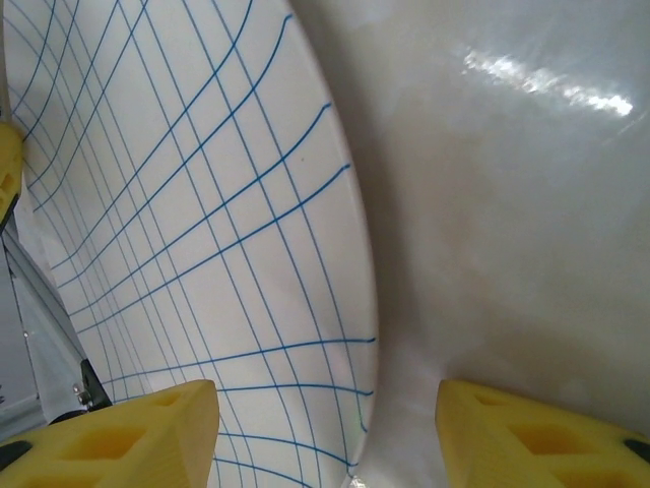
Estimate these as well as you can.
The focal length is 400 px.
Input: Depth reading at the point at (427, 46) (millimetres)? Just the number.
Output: 76
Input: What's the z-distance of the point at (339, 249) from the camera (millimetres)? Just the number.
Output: 104
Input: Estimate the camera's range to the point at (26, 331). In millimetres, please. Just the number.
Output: 442
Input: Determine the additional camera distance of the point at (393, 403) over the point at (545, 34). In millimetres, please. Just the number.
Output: 43
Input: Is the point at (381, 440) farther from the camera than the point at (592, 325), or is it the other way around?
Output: point at (381, 440)
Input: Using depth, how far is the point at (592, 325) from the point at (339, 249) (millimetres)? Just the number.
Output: 57
